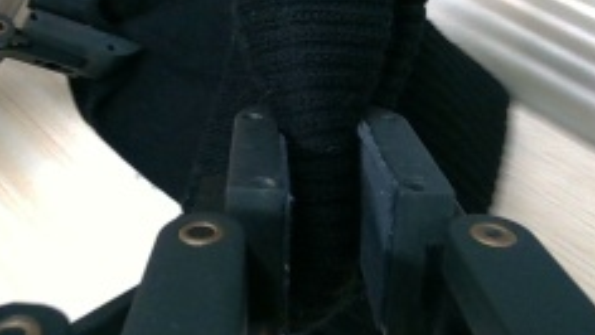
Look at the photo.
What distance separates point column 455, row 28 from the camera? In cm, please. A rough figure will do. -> 18 centimeters
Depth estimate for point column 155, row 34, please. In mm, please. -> 197 millimeters
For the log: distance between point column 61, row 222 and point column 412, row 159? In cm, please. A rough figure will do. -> 17 centimeters
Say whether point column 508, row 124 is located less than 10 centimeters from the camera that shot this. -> No
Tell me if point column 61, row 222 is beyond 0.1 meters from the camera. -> Yes
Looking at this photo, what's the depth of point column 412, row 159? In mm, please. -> 83 millimeters
